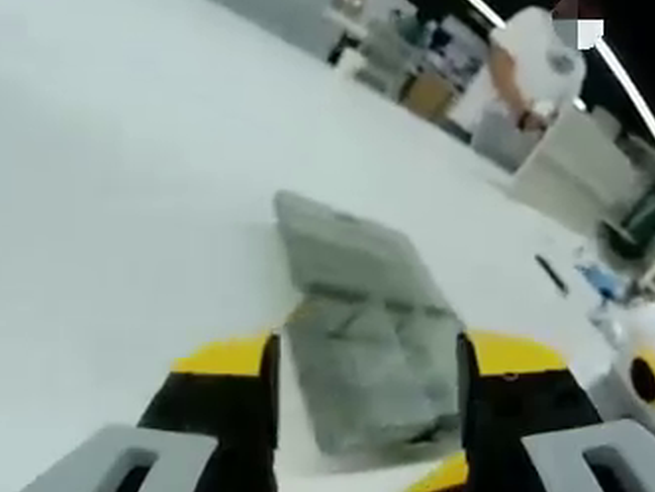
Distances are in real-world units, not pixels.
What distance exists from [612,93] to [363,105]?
15.359 feet

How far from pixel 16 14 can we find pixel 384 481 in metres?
0.62

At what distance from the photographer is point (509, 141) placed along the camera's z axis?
1559 millimetres

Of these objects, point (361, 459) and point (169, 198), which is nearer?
point (361, 459)

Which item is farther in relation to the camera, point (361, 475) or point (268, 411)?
point (361, 475)

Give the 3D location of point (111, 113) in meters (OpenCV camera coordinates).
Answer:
(-0.221, -0.122, 0.371)

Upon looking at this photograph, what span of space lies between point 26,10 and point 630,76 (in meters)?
5.38

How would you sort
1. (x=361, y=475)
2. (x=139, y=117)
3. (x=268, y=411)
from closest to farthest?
(x=268, y=411)
(x=361, y=475)
(x=139, y=117)

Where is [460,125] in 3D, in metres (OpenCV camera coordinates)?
(0.574, -0.511, 1.702)

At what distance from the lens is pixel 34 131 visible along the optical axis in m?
0.28

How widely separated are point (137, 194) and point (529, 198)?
4.141ft

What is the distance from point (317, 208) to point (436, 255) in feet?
0.79

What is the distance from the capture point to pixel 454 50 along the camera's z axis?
4328 mm

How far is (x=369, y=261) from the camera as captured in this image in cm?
39.7

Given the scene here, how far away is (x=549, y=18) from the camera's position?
57.06 inches

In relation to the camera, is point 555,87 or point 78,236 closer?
point 78,236

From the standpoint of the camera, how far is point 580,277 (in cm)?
98.6

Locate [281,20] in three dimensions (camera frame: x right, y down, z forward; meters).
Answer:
(-0.154, -0.694, 1.176)

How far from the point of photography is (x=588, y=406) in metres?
0.07

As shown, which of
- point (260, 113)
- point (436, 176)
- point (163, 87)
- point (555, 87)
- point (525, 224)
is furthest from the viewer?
point (555, 87)

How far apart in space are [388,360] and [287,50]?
3.211 feet

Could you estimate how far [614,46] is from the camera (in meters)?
3.56

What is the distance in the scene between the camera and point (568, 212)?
138.1 cm
